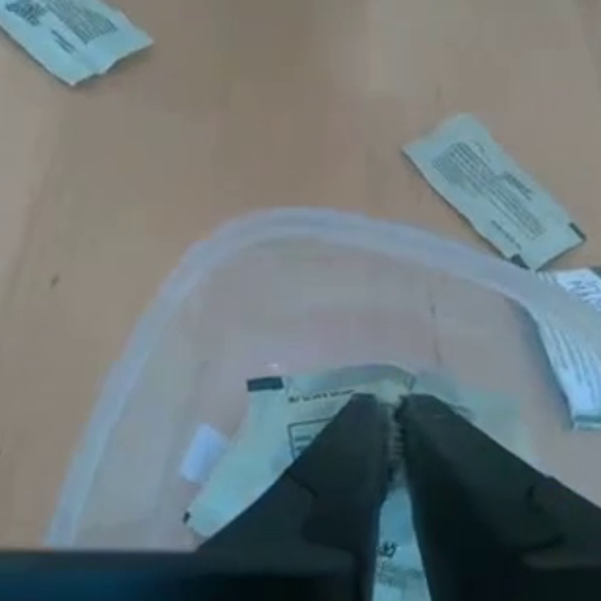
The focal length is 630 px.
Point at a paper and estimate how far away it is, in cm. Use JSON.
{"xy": [508, 208], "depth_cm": 20.2}
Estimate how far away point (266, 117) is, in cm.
20.2
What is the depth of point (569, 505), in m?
0.067
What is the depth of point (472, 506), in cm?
7.3
